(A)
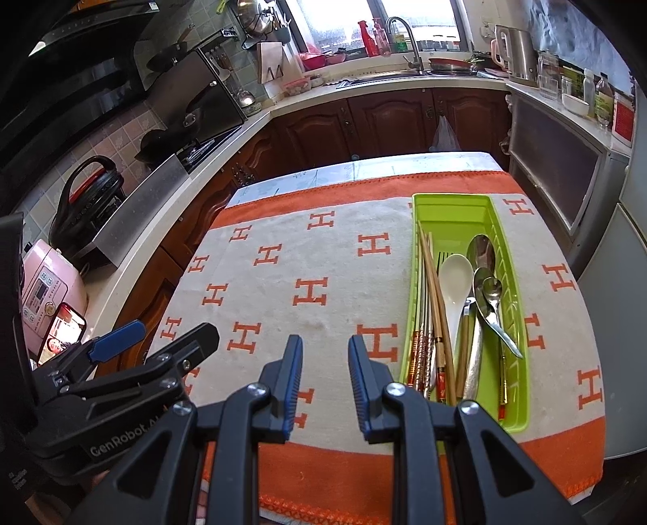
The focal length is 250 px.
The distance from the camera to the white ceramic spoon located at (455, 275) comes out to 25.2 cm.
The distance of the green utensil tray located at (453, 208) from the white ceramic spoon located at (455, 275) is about 12.2 cm.
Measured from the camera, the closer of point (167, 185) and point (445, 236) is point (445, 236).
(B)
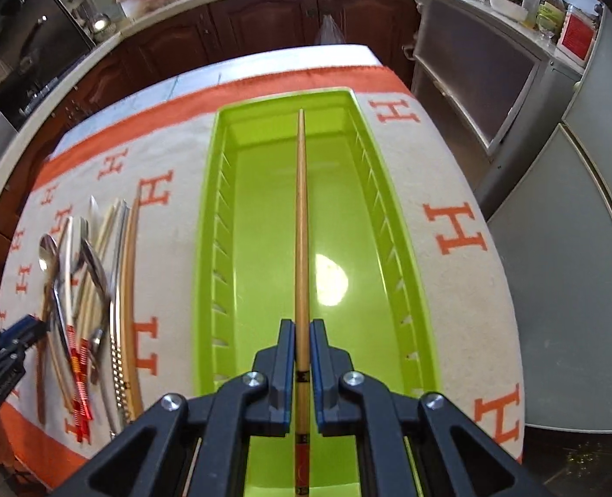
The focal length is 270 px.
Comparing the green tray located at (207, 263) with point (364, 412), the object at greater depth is the green tray located at (207, 263).
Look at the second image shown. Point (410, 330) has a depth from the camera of 13.1 cm.
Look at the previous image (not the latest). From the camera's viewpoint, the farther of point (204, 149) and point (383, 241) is point (204, 149).
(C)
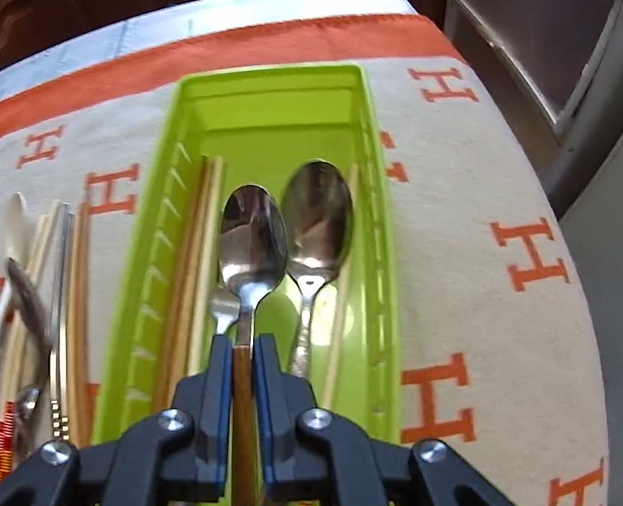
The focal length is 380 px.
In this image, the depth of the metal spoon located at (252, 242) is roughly 15.1 cm.
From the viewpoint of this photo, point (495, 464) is 15.0 cm away.
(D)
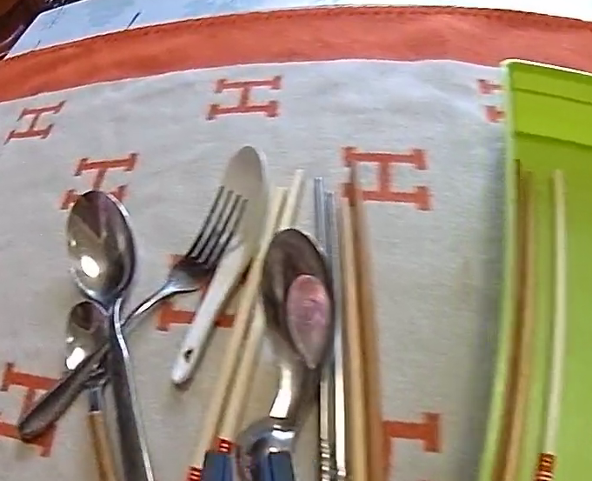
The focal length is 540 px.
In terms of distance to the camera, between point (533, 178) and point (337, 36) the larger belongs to point (337, 36).
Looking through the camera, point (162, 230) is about 28.6 cm away.
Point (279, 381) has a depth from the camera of 22.4 cm.
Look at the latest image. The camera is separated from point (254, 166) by 26.3 cm.
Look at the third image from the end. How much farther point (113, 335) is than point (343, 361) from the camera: 7.5 cm.
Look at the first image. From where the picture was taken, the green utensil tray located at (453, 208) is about 31.3 cm away.
